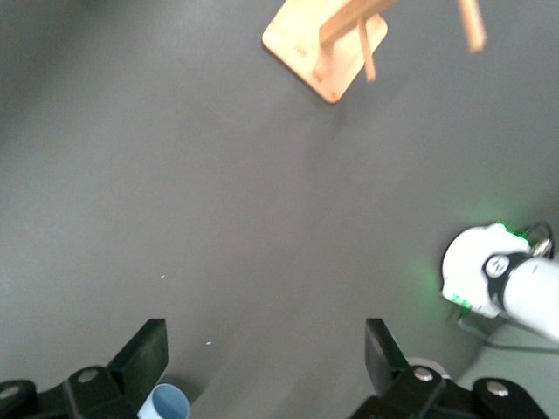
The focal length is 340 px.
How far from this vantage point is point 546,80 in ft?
2.174

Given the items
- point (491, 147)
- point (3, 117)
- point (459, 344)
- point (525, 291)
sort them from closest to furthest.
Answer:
point (3, 117), point (525, 291), point (491, 147), point (459, 344)

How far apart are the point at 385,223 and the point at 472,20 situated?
434mm

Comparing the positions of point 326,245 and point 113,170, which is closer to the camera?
point 113,170

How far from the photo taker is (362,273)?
2.189ft

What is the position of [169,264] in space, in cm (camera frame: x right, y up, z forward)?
(-19.3, -9.1, 57.7)

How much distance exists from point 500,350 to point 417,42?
26.75 inches

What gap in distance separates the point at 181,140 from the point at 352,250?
1.212ft

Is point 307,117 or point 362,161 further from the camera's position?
point 362,161

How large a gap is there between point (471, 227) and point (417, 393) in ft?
2.302

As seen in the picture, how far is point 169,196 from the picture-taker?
55.3cm

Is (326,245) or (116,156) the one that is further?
(326,245)

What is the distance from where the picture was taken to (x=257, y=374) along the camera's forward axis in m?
0.664

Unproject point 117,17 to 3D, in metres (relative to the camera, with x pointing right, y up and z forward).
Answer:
(-0.236, 0.279, 0.480)

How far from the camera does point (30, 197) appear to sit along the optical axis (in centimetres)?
50.7

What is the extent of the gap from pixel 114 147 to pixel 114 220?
11.6 cm

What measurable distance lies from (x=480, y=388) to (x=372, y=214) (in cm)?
55.9

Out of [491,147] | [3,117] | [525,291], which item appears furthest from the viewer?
[491,147]

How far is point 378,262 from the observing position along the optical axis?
0.669 meters

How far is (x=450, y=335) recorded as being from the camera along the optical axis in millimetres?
756

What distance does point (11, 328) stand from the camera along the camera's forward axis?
54.4 cm

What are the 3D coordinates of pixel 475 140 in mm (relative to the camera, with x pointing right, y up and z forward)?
(379, 137, 657)

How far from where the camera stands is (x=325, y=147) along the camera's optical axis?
0.593 meters
